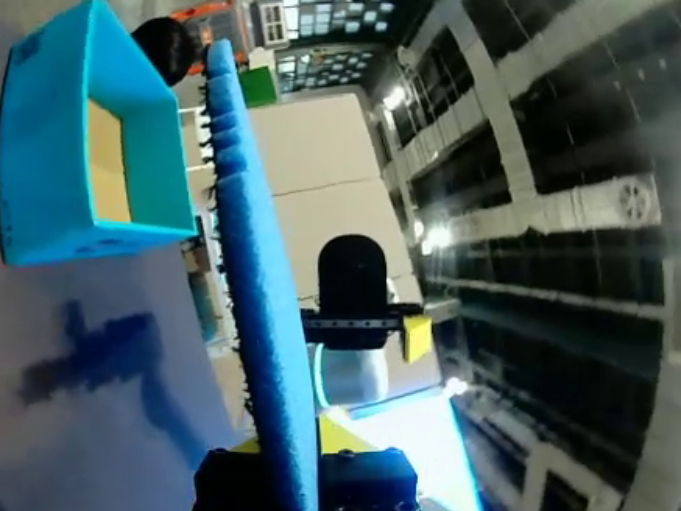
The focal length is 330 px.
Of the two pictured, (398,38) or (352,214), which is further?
(398,38)

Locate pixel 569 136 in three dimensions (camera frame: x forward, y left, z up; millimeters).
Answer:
(3428, -3083, 1673)

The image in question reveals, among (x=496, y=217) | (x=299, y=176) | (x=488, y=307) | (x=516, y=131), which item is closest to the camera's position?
(x=299, y=176)

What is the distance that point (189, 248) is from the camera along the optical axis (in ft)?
5.326

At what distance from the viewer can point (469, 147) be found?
5378mm

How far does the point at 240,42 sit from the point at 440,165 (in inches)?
180.25

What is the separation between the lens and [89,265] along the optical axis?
0.393m

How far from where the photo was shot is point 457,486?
1548 millimetres

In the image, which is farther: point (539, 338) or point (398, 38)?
point (398, 38)

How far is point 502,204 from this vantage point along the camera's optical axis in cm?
487.4

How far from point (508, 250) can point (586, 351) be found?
2.117m

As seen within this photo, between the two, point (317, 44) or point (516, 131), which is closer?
point (516, 131)

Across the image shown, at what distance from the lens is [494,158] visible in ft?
16.041

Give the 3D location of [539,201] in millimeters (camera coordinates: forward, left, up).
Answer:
(4117, -2894, 844)

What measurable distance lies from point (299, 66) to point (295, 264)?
6.614 meters

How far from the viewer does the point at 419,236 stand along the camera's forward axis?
7.204 meters

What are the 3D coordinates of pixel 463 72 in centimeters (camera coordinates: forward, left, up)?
(491.3, -222.1, 327.5)

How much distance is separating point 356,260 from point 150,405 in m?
0.454

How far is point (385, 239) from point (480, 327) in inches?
172.66

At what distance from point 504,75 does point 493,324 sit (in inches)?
167.57

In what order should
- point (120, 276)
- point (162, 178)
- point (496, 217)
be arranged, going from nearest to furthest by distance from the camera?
point (120, 276) < point (162, 178) < point (496, 217)

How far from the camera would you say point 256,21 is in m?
2.734

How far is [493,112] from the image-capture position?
4.471 meters
